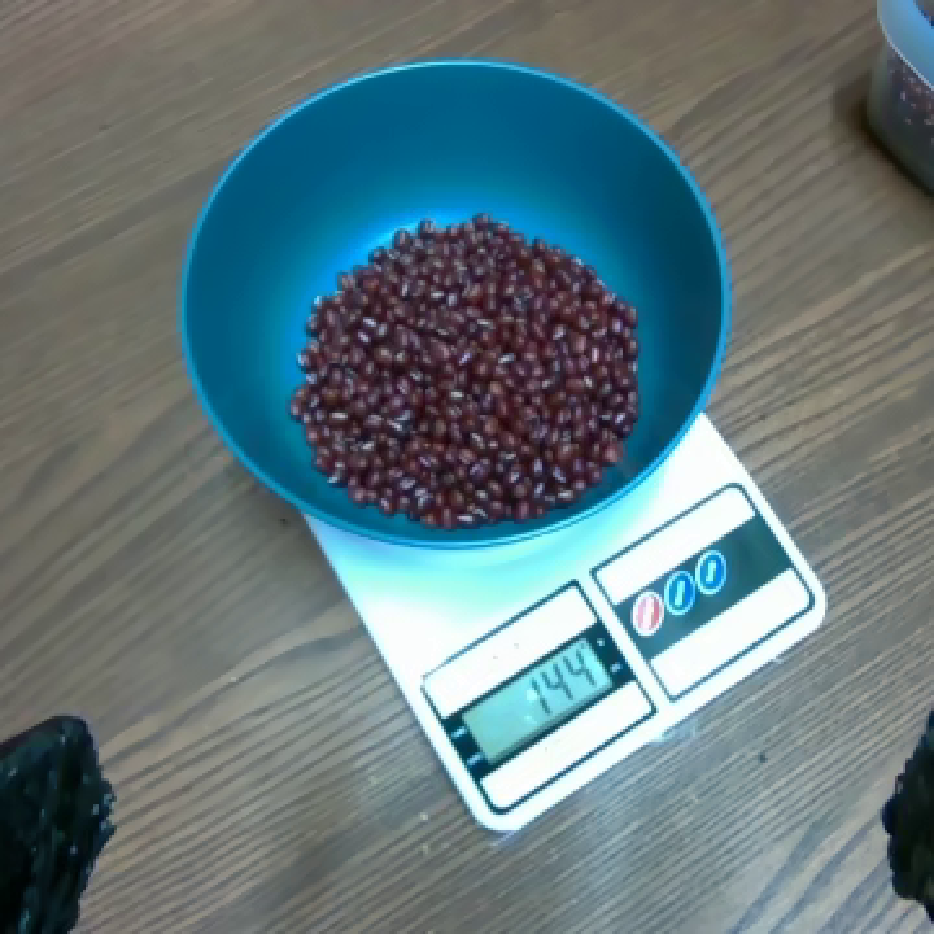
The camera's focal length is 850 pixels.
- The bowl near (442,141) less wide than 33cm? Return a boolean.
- True
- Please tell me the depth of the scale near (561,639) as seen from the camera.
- 30.8cm
